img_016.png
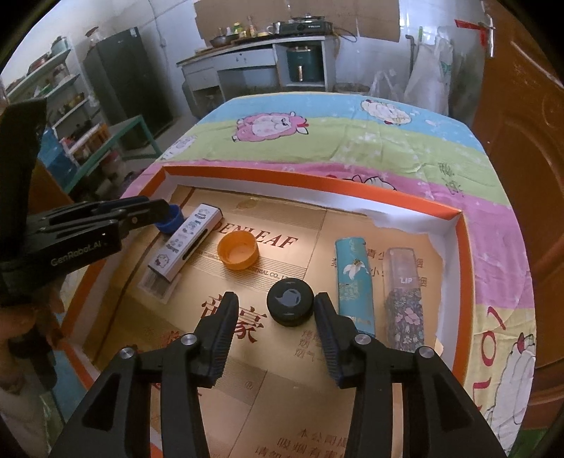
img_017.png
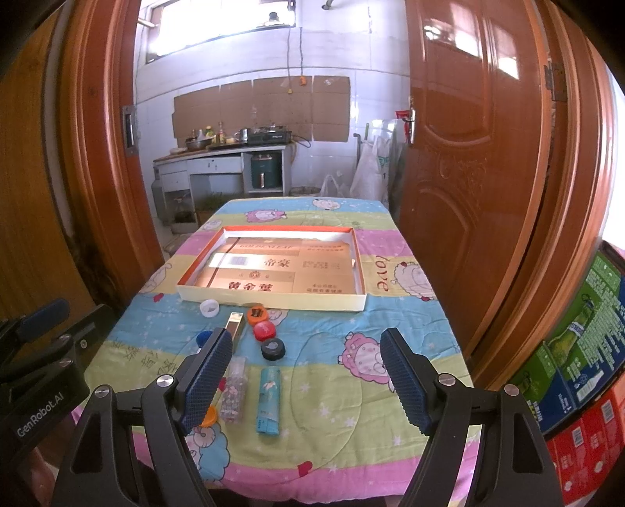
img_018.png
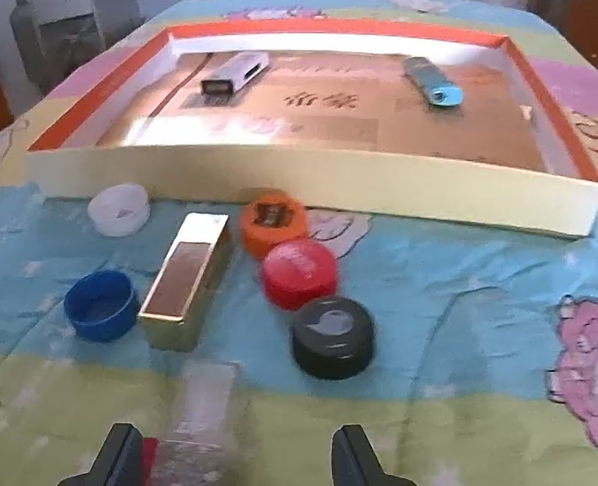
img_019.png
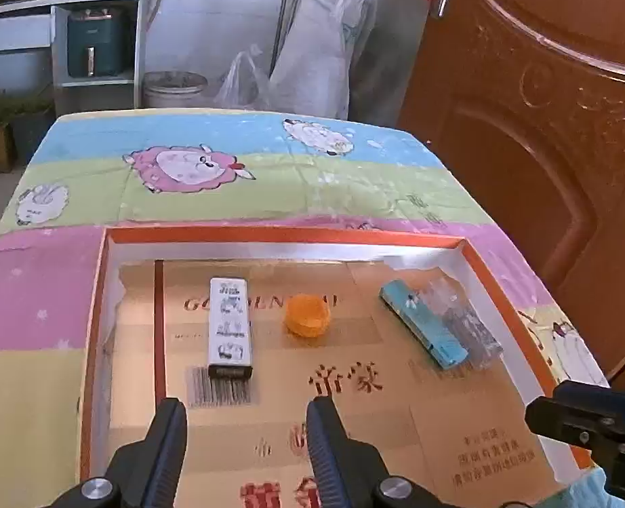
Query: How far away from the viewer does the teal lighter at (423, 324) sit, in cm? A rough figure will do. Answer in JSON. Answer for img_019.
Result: {"result_cm": 29}
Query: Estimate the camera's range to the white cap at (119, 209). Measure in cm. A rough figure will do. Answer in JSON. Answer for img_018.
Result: {"result_cm": 23}
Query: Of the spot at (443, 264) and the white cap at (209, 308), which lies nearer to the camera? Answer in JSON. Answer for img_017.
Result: {"result": "white cap at (209, 308)"}
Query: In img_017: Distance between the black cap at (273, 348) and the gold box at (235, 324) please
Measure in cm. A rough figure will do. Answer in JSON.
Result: {"result_cm": 7}
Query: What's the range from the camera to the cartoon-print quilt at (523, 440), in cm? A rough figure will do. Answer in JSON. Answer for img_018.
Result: {"result_cm": 14}
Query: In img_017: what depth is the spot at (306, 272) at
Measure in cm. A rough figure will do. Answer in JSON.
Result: {"result_cm": 43}
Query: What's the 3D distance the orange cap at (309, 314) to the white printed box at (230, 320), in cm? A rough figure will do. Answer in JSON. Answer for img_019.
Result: {"result_cm": 5}
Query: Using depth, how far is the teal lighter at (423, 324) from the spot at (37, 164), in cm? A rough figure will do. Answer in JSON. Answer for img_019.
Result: {"result_cm": 41}
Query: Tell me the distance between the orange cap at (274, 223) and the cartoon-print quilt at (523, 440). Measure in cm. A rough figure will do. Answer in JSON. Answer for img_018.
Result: {"result_cm": 13}
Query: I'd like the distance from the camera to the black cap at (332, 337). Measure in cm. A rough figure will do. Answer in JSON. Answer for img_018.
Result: {"result_cm": 16}
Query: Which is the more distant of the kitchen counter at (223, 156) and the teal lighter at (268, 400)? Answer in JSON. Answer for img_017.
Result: {"result": "kitchen counter"}
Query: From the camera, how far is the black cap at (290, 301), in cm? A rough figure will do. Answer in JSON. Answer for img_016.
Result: {"result_cm": 13}
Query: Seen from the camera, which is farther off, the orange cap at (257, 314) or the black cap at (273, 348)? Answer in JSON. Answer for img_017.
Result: {"result": "orange cap"}
